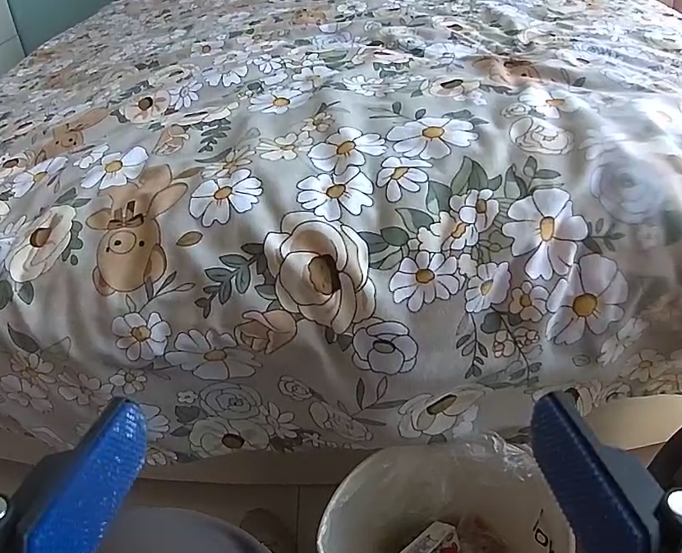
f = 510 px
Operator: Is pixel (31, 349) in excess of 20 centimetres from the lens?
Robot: yes
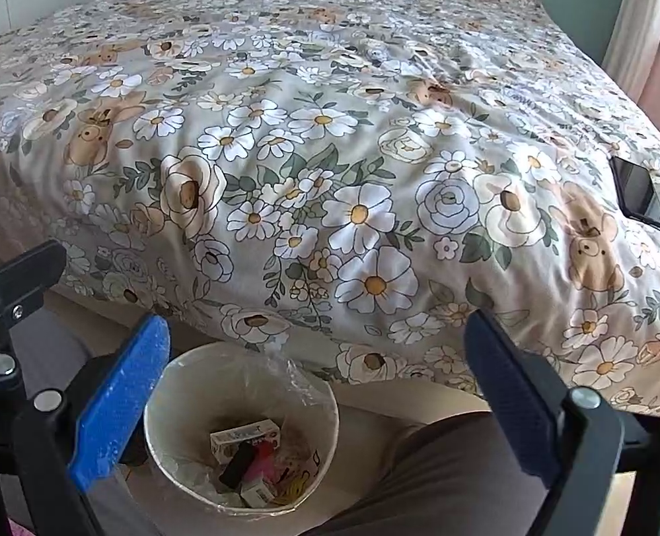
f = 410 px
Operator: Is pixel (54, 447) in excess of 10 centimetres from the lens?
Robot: no
